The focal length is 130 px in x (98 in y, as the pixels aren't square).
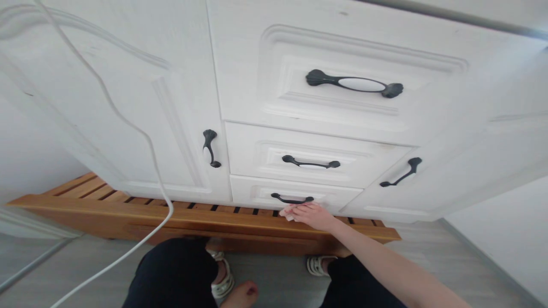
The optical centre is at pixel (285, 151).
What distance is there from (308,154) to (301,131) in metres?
0.080

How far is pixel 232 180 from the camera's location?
393 millimetres

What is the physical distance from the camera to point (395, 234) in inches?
20.92

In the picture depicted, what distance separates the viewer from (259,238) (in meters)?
0.565

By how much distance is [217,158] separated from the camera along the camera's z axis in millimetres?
329

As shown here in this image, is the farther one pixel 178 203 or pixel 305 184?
pixel 178 203

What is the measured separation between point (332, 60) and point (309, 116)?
0.097m

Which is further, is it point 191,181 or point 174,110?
point 191,181

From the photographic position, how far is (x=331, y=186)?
15.74 inches

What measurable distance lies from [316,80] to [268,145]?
17.2 centimetres

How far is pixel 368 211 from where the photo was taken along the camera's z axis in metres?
0.507

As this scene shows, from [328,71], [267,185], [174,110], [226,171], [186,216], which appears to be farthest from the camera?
[186,216]

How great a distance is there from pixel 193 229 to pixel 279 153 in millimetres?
560

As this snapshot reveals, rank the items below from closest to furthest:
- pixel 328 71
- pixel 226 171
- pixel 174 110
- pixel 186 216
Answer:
pixel 328 71, pixel 174 110, pixel 226 171, pixel 186 216

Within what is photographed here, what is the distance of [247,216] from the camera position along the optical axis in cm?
53.0

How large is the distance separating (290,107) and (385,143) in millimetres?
222

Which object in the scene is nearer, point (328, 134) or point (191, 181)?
point (328, 134)

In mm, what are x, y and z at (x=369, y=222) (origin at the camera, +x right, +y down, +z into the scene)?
(373, 417, 589)

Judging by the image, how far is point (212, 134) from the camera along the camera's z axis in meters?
0.271

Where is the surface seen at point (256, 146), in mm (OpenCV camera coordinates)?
(-63, -16, 291)

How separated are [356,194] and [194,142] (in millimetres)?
497

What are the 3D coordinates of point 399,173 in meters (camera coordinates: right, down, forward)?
(0.295, 0.075, 0.345)

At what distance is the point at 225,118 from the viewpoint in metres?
0.243
